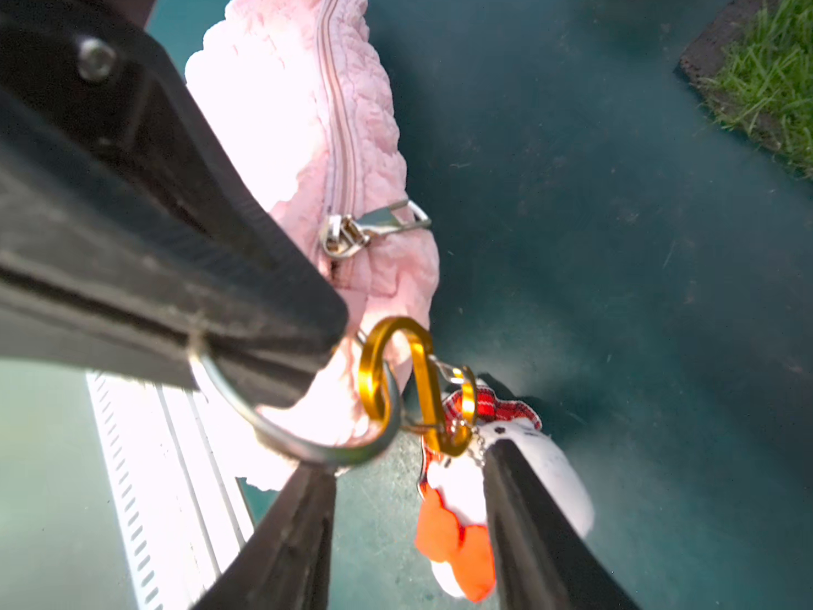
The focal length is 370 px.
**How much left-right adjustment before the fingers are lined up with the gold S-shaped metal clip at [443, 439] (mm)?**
right 13 millimetres

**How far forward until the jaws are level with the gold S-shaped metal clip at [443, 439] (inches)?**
0.5 inches

